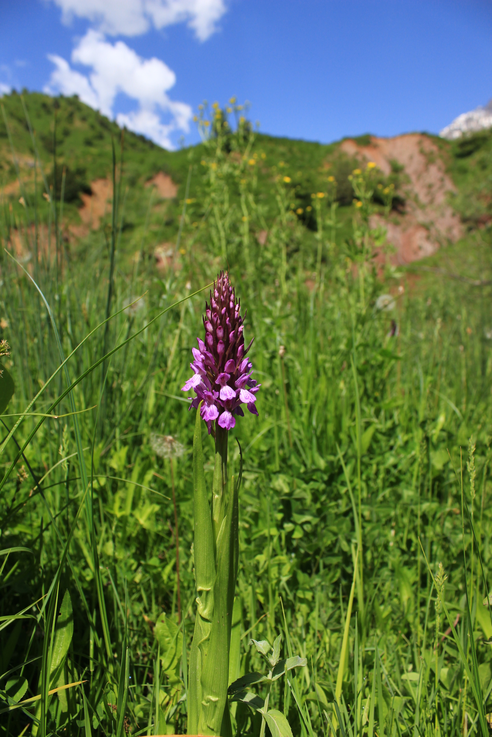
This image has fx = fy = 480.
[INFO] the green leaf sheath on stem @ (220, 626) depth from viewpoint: 10 inches
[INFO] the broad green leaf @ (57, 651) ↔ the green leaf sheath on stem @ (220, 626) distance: 5 inches
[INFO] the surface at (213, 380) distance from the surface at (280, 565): 10 inches
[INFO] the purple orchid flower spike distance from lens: 11 inches
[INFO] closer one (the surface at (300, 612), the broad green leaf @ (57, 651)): the broad green leaf @ (57, 651)
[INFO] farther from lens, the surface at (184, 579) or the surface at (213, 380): the surface at (184, 579)
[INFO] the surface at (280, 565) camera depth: 18 inches
